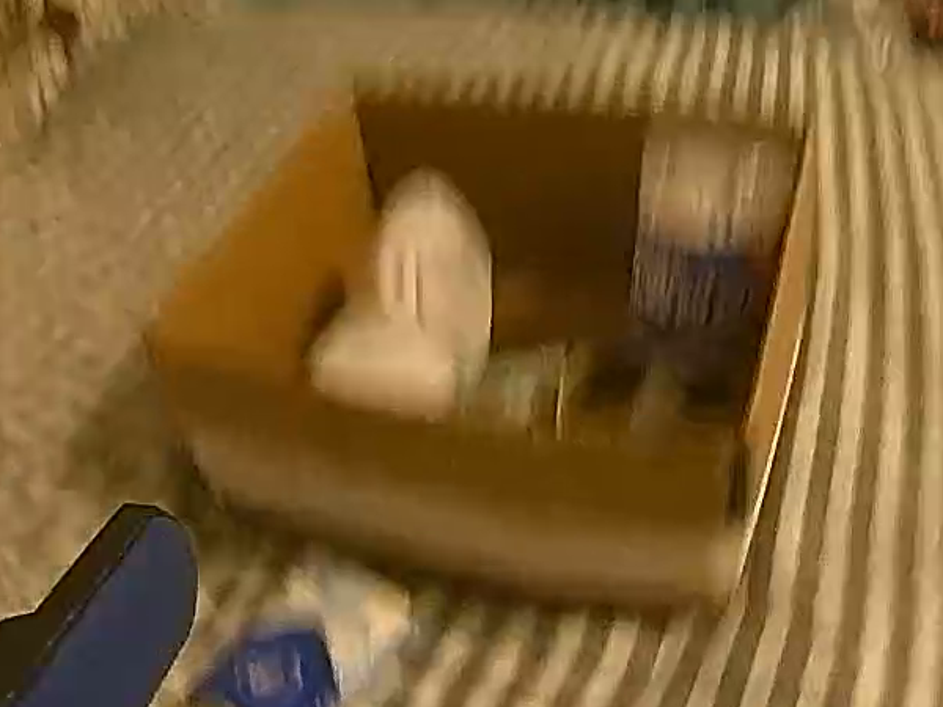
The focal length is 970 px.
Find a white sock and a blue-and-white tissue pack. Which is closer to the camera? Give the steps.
White sock: at (406, 305), depth ≈ 37.6 cm
Blue-and-white tissue pack: at (288, 668), depth ≈ 30.1 cm
Comparison: 30.1 < 37.6
Closer: blue-and-white tissue pack
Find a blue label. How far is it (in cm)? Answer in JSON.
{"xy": [704, 236], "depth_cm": 37.7}
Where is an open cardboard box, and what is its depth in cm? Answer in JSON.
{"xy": [443, 470], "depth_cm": 30.7}
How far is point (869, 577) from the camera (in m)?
0.336
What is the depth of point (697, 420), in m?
0.382
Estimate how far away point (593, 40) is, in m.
0.724
